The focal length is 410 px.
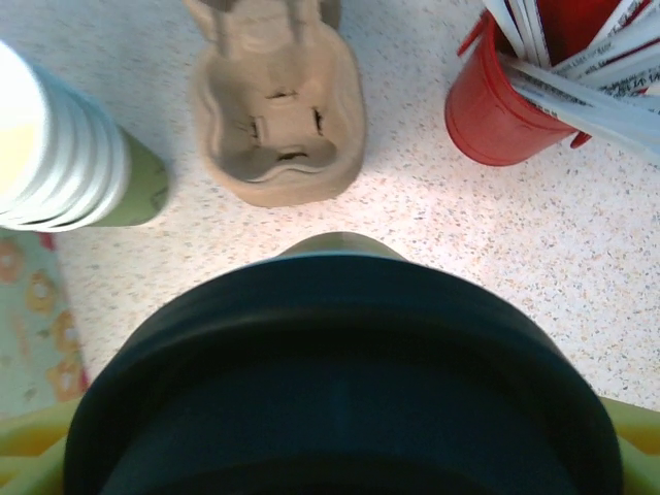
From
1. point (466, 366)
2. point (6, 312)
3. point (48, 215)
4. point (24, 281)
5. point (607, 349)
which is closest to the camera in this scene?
point (466, 366)

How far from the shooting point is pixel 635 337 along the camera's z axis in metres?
0.333

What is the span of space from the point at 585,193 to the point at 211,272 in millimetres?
323

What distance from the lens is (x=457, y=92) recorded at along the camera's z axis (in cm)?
30.5

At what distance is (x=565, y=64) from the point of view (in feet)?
0.774

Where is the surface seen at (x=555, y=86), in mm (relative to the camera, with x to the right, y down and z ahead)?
(131, -97, 234)

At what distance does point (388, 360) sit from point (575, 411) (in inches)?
1.44

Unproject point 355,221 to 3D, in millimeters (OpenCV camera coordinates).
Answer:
(20, -26, 342)

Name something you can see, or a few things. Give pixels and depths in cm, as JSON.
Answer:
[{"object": "takeout coffee", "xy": [340, 383], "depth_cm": 5.3}]

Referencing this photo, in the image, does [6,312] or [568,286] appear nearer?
[6,312]

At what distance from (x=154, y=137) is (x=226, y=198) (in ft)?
0.274

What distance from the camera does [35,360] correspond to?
29.8 centimetres

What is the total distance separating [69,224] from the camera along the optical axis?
0.762 ft

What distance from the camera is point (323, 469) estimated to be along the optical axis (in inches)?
1.86

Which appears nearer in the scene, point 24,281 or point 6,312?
point 6,312

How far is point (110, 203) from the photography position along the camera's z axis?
0.802 feet

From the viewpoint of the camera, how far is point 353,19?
13.62 inches

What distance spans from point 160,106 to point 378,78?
0.191 m
